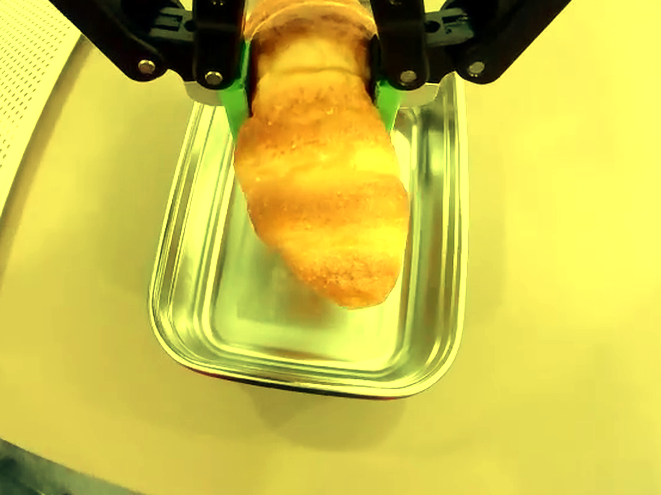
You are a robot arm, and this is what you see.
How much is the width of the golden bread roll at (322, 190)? Probably around 43 mm.
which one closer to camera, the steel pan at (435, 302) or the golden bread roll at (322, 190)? Closer: the golden bread roll
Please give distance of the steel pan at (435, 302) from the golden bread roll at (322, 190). Roughly 106 mm.
